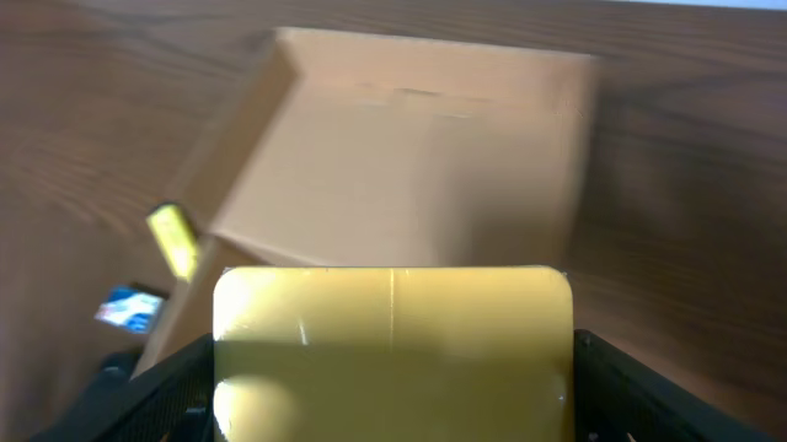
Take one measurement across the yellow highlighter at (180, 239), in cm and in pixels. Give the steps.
Physical span ≈ 3.1 cm
Endpoints: (162, 249), (192, 233)
Span in the image = √((192 - 162)² + (249 - 233)²) = 34 px
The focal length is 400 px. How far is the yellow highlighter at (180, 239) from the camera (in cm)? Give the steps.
Distance from the camera = focal length · physical span / span in the image = 400 · 3.1 / 34 = 36.5 cm
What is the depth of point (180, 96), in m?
0.45
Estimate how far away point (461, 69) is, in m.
0.23
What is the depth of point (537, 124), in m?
0.23
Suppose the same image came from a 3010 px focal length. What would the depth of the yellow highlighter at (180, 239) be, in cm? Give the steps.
Distance from the camera = focal length · physical span / span in the image = 3010 · 3.1 / 34 = 274.4 cm
